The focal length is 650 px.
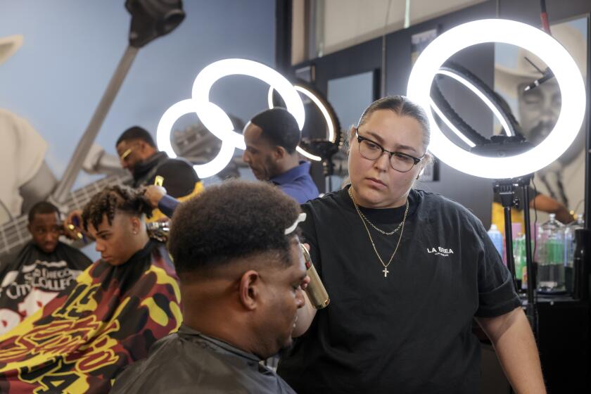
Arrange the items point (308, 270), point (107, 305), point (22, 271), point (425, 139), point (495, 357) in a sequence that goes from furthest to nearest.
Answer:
point (22, 271)
point (107, 305)
point (495, 357)
point (425, 139)
point (308, 270)

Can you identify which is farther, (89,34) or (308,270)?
(89,34)

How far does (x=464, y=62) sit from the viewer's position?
3.36 meters

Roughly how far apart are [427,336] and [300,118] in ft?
5.66

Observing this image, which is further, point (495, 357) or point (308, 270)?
point (495, 357)

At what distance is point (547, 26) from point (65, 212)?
4.25 metres

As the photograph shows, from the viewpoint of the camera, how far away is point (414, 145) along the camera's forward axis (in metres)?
1.60

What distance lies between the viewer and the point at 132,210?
296cm

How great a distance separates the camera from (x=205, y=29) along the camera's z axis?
5.80 meters

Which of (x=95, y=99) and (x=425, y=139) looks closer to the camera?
(x=425, y=139)

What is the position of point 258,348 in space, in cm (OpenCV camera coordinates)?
(-6, 26, 110)

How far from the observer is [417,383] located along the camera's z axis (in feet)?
4.95

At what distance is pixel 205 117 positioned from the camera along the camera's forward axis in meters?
3.32

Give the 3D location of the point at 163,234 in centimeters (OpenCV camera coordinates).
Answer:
(-61, 17, 299)

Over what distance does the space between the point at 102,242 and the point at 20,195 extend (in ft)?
8.35

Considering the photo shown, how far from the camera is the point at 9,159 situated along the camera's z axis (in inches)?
203

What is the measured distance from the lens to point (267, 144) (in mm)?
2697

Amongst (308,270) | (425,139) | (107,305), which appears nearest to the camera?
(308,270)

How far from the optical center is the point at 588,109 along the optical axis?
9.08 ft

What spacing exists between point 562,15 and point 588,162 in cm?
66

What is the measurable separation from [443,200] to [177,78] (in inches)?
171

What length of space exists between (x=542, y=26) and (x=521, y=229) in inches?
43.8

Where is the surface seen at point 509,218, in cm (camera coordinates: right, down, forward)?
(65, 7, 197)
